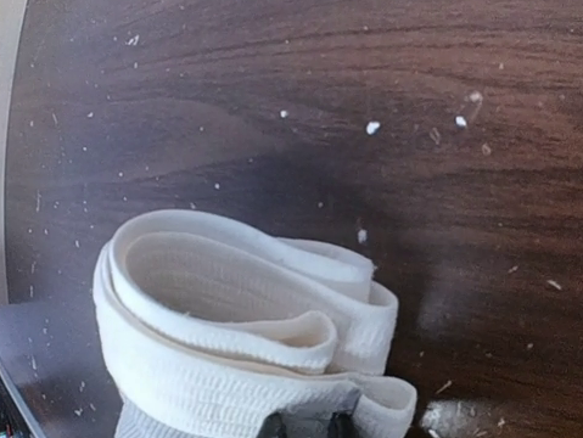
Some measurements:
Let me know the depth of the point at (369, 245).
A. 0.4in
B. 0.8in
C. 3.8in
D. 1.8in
C. 3.8in
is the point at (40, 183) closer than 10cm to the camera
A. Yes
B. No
B. No
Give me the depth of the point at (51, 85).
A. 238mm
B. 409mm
A. 238mm
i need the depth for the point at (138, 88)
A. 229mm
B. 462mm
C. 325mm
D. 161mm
D. 161mm
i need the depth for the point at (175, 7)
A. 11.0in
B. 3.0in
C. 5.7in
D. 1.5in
C. 5.7in
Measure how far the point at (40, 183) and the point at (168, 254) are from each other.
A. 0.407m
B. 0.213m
B. 0.213m
